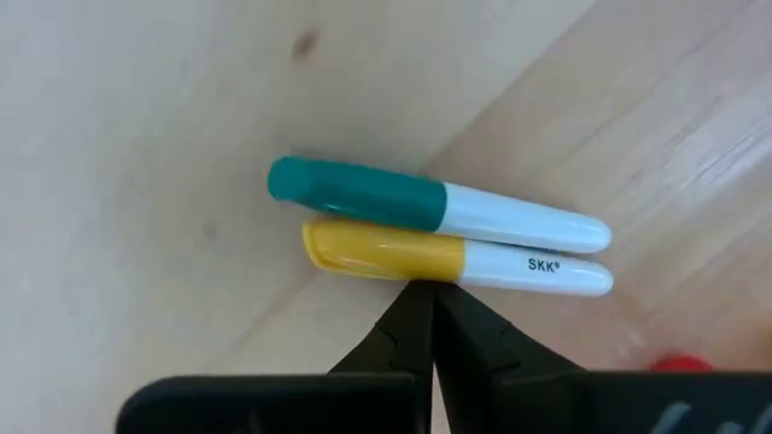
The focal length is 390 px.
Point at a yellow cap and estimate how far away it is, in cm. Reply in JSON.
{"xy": [386, 251], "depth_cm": 9.1}
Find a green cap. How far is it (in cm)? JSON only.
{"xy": [361, 191], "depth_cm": 8.4}
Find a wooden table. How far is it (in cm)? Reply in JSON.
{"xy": [144, 144], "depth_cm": 8.0}
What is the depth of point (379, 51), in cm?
8.2
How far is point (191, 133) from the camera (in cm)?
8.0
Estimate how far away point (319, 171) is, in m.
0.082
